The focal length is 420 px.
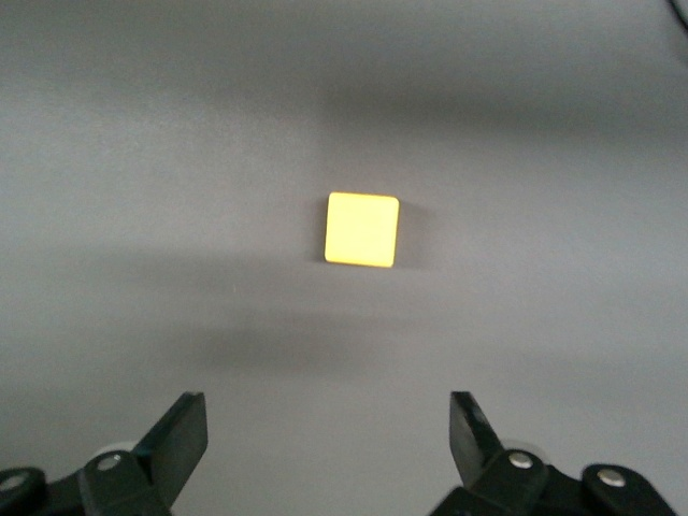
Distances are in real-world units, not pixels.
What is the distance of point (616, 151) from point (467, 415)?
30.2cm

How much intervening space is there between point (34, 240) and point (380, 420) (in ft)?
1.124

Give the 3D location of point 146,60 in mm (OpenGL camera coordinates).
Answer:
(-161, 160, -332)

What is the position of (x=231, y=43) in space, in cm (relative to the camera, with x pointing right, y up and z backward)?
(-9.1, 17.1, -32.7)

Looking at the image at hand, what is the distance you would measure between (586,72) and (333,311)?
0.278 meters

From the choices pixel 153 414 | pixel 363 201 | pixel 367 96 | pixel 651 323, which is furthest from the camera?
pixel 153 414

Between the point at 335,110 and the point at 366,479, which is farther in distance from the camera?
the point at 366,479

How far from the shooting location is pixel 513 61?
1.061ft

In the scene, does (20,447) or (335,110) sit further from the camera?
(20,447)

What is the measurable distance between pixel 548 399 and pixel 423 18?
0.336 meters

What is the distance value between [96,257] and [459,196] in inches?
12.40

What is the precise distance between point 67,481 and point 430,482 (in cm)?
34.7

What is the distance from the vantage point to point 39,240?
14.11 inches

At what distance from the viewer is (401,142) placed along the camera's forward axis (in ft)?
1.101

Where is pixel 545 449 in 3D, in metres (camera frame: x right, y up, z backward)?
(0.180, -0.173, -0.374)

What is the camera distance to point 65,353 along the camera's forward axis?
374mm

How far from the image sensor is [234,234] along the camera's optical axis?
0.352 metres

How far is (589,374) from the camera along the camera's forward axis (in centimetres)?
36.1

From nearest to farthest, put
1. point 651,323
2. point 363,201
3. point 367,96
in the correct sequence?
point 363,201 < point 367,96 < point 651,323

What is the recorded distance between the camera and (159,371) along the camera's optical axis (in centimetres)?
37.4

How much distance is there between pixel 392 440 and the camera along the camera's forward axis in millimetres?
377

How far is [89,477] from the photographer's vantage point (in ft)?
0.330

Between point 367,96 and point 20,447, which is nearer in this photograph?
point 367,96
